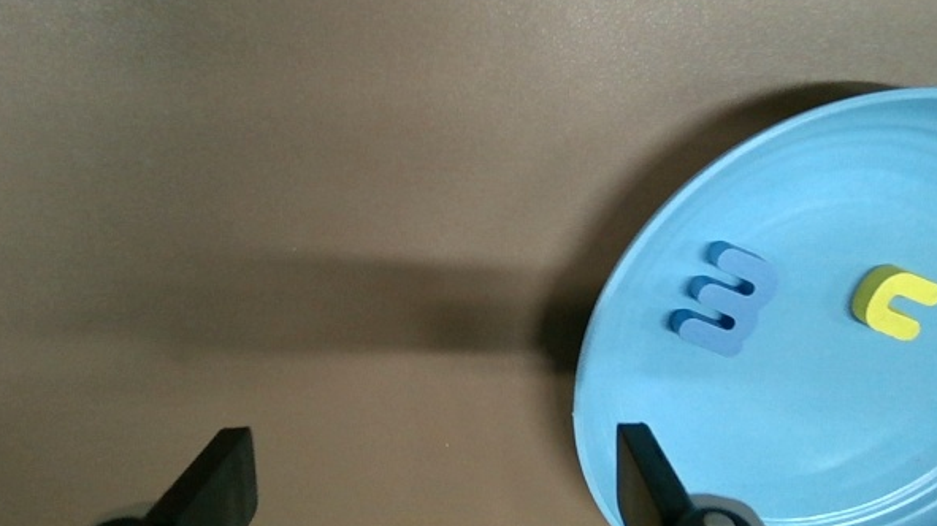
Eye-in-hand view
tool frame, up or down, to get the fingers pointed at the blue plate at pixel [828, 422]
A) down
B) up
A
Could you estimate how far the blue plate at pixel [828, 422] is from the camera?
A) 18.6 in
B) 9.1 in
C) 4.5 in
B
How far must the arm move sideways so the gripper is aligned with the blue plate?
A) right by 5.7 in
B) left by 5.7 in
A
